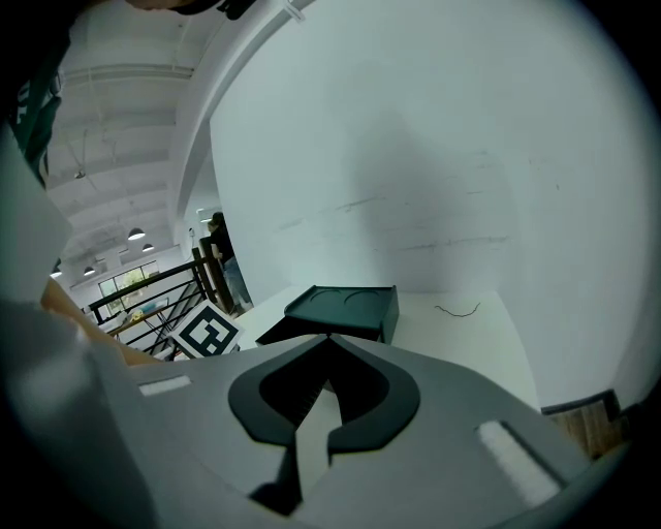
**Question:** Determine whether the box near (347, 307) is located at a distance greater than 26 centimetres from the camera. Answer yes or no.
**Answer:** Yes

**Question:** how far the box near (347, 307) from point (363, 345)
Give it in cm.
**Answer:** 25.7 centimetres

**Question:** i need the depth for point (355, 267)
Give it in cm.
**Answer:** 51.7 centimetres

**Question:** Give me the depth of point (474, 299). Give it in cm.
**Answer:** 30.6 centimetres

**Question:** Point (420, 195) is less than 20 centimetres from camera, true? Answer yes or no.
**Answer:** No

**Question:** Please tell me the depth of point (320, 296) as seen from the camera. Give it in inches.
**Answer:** 16.4 inches

